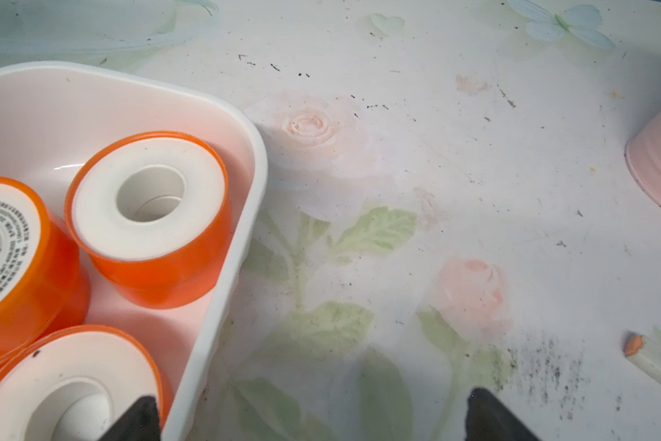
**How wide is the orange tape roll near (x=149, y=192), so I know how far to open the claw?
(A) 0.299 meters (B) 0.070 meters (C) 0.145 meters (D) 0.034 meters**
B

